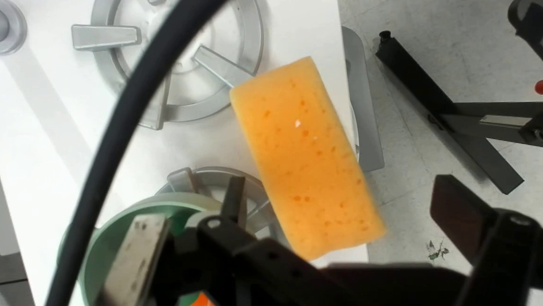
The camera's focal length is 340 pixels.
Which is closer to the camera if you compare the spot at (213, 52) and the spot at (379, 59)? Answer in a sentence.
That's the spot at (213, 52).
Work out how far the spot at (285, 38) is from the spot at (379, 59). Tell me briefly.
approx 35.7 in
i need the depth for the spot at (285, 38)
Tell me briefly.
Roughly 10.6 in.
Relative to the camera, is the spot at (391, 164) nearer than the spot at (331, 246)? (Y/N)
N
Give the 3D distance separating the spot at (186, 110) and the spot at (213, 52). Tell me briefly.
Somewhere around 2.0 in.
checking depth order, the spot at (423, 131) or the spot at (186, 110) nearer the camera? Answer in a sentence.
The spot at (186, 110) is nearer the lens.
